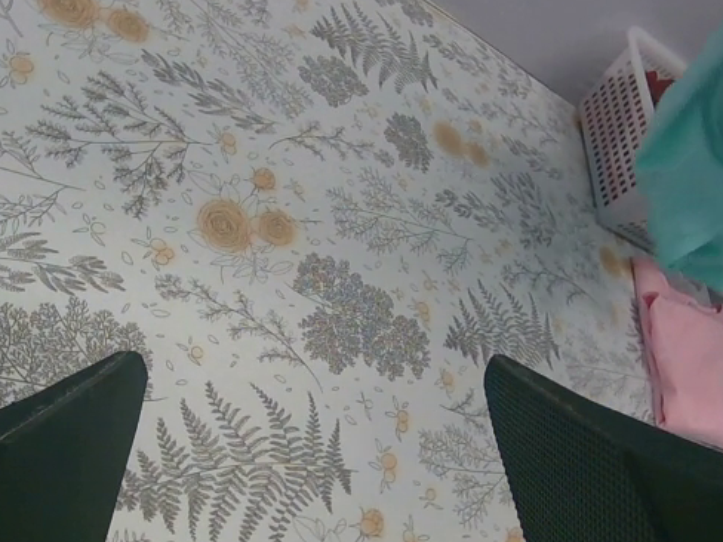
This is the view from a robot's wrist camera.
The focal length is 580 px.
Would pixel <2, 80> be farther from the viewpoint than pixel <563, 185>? No.
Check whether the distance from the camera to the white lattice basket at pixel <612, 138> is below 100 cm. Yes.
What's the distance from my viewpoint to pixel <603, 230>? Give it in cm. 72.5
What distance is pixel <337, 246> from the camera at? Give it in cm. 44.7
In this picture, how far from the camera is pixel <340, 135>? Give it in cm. 49.6
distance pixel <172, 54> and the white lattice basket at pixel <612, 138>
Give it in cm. 52.4
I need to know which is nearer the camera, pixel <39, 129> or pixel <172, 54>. pixel <39, 129>
